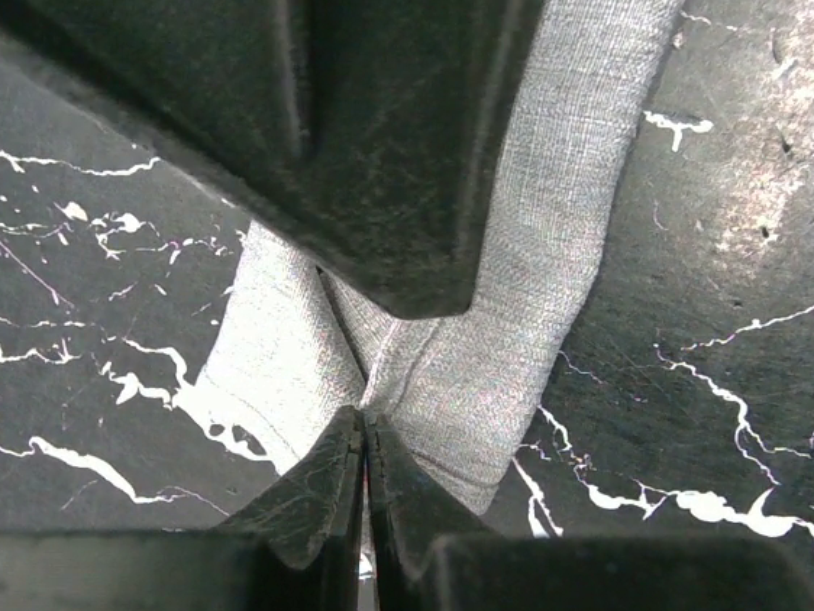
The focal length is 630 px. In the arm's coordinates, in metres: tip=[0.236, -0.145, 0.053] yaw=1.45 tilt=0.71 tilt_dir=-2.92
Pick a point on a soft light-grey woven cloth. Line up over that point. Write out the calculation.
Soft light-grey woven cloth: pixel (451, 377)
Spot straight below the gripper: (385, 398)
Offset right in the picture ≈ 0.017 m
Offset up in the picture ≈ 0.007 m
Picture right, in the arm's axes = (cos(yaw), sin(yaw)) = (cos(1.45), sin(1.45)) = (0.121, 0.993)
Picture up, in the arm's axes = (-sin(yaw), cos(yaw)) = (-0.993, 0.121)
Move = offset right × picture right + offset up × picture up = 0.017 × (0.121, 0.993) + 0.007 × (-0.993, 0.121) = (-0.005, 0.018) m
Target = tip + move = (0.236, -0.145) + (-0.005, 0.018) = (0.231, -0.127) m
Distance to move = √((-0.005)² + 0.018²) = 0.019 m
Lined up before the move (within 0.02 m)? 0.019 < 0.02, so yes
